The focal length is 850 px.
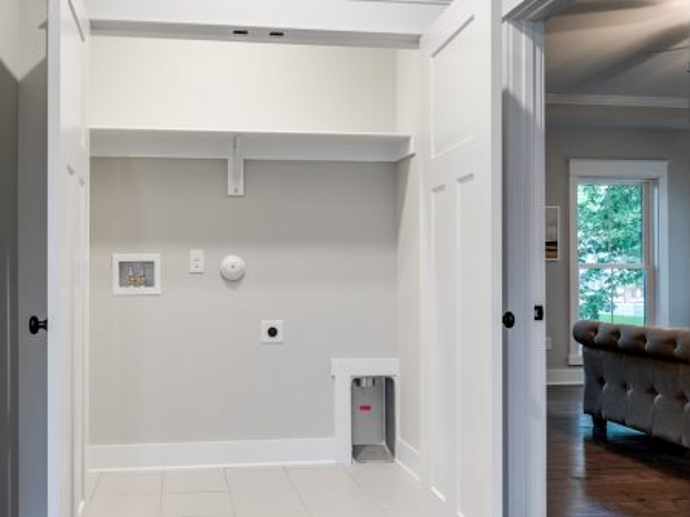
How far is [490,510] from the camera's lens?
2325mm

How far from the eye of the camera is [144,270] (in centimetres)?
419

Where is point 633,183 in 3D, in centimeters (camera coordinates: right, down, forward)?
(265, -69, 782)

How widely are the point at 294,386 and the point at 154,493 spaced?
914mm

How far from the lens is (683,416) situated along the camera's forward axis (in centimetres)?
432

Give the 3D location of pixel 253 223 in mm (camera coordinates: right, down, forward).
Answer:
(-464, -176, 4302)

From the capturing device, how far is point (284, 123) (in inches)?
173

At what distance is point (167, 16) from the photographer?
2865 mm

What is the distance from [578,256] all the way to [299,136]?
420cm

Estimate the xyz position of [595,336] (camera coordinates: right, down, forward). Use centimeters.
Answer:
(149, 46, 509)

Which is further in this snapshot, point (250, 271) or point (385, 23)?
point (250, 271)

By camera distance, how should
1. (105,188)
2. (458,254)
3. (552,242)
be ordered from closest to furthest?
(458,254)
(105,188)
(552,242)

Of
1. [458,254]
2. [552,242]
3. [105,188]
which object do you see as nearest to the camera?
[458,254]

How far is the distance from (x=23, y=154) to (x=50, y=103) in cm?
79

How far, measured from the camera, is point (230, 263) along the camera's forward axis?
4.24 m

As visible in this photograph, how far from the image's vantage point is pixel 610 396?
4.96 meters

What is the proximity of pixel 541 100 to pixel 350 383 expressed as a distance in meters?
2.04

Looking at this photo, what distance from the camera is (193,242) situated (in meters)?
4.25

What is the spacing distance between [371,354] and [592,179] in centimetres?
407

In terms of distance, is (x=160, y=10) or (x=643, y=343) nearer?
(x=160, y=10)

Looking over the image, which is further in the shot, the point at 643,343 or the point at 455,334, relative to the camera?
the point at 643,343

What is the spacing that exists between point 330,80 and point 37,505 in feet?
8.39

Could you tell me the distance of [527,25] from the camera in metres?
2.79
